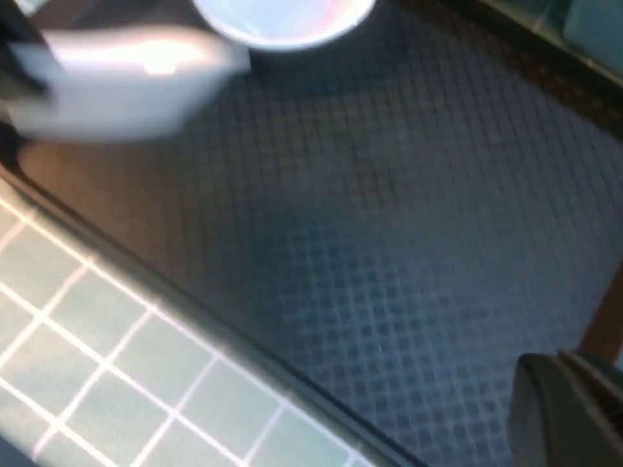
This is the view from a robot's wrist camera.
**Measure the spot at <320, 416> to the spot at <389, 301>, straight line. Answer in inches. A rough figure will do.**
3

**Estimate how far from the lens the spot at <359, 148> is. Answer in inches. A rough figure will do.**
16

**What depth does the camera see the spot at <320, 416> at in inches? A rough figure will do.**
13

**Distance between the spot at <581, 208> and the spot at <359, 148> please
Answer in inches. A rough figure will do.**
6

